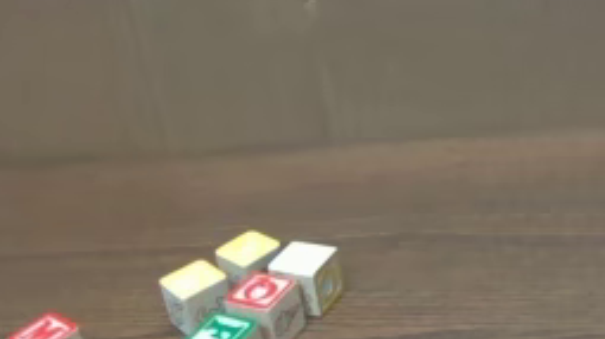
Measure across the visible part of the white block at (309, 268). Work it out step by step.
Actual size ≈ 4.1 cm
Edge pixels: (288, 245), (336, 297)
Apparent size = √((336 - 288)² + (297 - 245)²) = 71 px
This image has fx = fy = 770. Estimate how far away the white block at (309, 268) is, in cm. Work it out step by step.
Depth = focal length × actual size / apparent size = 770 × 4.1 / 71 = 44.5 cm
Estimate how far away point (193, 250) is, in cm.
52.9
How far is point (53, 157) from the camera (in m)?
0.723
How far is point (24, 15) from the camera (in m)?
0.653
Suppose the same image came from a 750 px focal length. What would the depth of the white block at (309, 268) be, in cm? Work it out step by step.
Depth = focal length × actual size / apparent size = 750 × 4.1 / 71 = 43.3 cm
